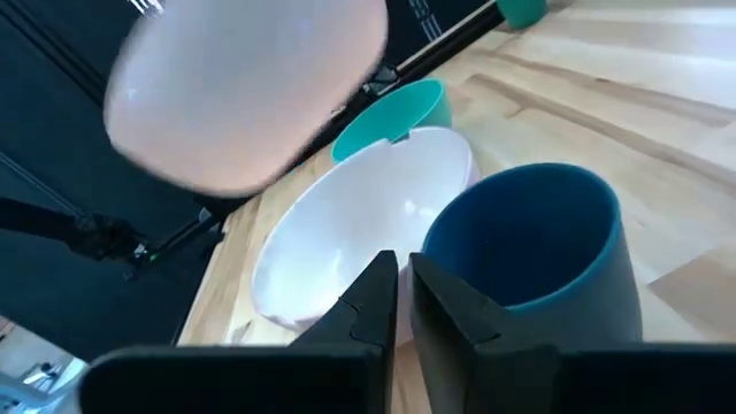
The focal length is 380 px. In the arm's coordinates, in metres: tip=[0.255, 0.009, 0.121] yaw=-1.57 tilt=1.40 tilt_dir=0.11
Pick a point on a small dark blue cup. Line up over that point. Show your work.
Small dark blue cup: at (524, 236)
Going straight down, the gripper lands: below the image
Offset right in the image ~ 0.035 m
Offset up in the image ~ 0.076 m
Image right, in the arm's axes = (cos(yaw), sin(yaw)) = (cos(-1.57), sin(-1.57)) = (0.001, -1.000)
Image up, in the arm's axes = (-sin(yaw), cos(yaw)) = (1.000, 0.001)
Move = offset right * image right + offset up * image up = 0.035 * (0.001, -1.000) + 0.076 * (1.000, 0.001) = (0.076, -0.035) m
New position = tip + move = (0.255, 0.009) + (0.076, -0.035) = (0.331, -0.026) m
Distance to move = sqrt(0.076**2 + (-0.035)**2) = 0.084 m
Already lined up (within 0.02 m)? 0.084 >= 0.02, so no
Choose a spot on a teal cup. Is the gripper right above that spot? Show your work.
Teal cup: at (415, 107)
Going straight down, the gripper lands: below the image
Offset right in the image ~ 0.001 m
Offset up in the image ~ 0.386 m
Image right, in the arm's axes = (cos(yaw), sin(yaw)) = (cos(-1.57), sin(-1.57)) = (0.001, -1.000)
Image up, in the arm's axes = (-sin(yaw), cos(yaw)) = (1.000, 0.001)
Move = offset right * image right + offset up * image up = 0.001 * (0.001, -1.000) + 0.386 * (1.000, 0.001) = (0.386, -0.001) m
New position = tip + move = (0.255, 0.009) + (0.386, -0.001) = (0.641, 0.008) m
Distance to move = sqrt(0.386**2 + (-0.001)**2) = 0.386 m
Lined up (within 0.02 m)? 0.386 >= 0.02, so no
